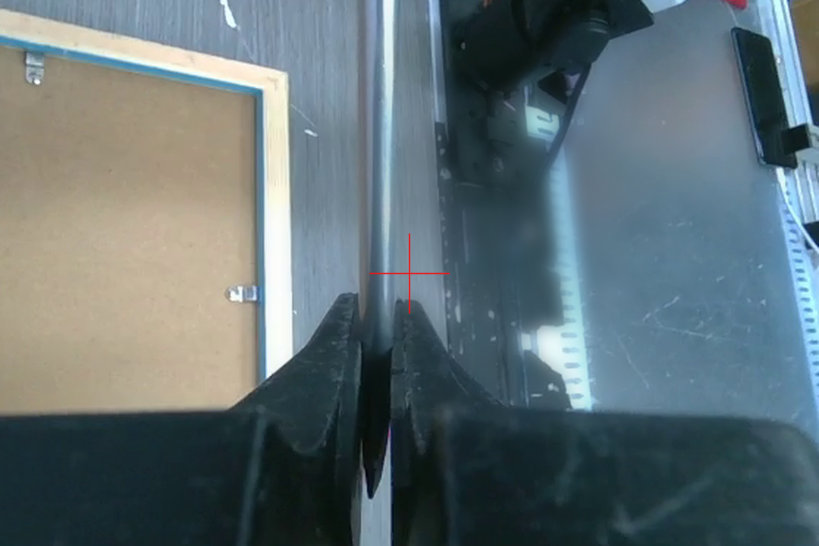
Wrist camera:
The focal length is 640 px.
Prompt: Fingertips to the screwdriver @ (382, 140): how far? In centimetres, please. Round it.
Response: 6 cm.

